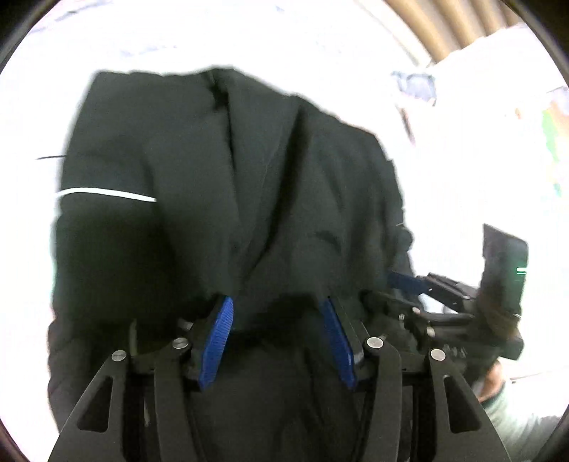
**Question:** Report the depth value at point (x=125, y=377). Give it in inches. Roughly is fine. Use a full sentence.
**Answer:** The depth of point (x=125, y=377) is 2 inches.

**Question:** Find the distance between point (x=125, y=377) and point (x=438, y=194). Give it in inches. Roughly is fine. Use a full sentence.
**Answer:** The straight-line distance between point (x=125, y=377) and point (x=438, y=194) is 33 inches.

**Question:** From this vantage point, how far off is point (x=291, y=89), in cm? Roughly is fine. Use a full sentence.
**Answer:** From where the picture was taken, point (x=291, y=89) is about 38 centimetres away.

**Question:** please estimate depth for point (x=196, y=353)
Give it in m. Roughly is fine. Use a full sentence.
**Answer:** From the viewpoint of this photo, point (x=196, y=353) is 0.07 metres away.

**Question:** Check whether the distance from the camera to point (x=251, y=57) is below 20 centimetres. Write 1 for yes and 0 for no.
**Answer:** 0

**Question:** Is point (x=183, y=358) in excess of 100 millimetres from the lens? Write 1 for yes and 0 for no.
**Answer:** 0

